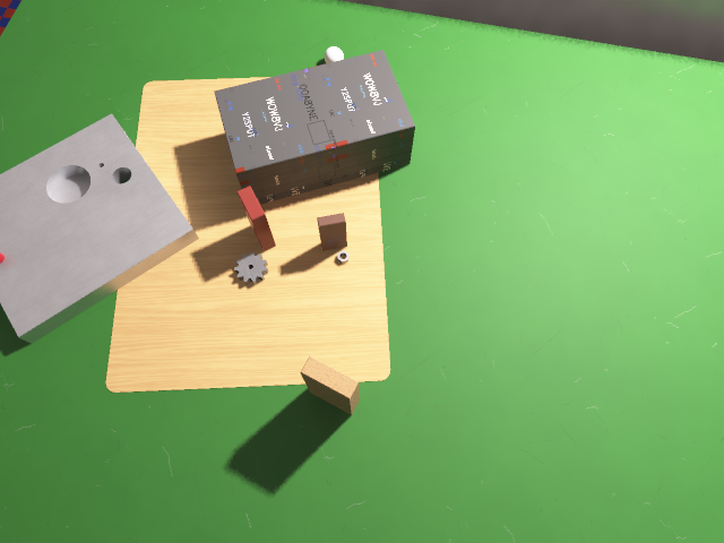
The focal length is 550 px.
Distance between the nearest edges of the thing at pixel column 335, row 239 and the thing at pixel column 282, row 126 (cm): 7.3 centimeters
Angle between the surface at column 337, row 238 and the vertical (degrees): 0°
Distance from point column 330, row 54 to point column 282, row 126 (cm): 17.6 centimeters
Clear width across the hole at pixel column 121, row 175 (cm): 2.3 centimeters
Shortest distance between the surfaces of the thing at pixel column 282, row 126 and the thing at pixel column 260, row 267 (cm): 6.5 centimeters
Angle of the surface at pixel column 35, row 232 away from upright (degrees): 90°
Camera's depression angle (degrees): 68°
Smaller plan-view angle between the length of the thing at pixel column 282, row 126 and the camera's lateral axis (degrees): 17°
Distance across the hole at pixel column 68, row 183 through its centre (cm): 5.3 centimeters
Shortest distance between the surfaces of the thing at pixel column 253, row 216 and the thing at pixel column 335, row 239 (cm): 5.4 centimeters
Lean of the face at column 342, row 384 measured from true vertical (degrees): 90°
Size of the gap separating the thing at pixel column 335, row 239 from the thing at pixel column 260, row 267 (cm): 6.7 centimeters
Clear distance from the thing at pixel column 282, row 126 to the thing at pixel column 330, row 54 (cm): 5.5 centimeters
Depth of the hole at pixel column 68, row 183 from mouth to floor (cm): 2.1 centimeters
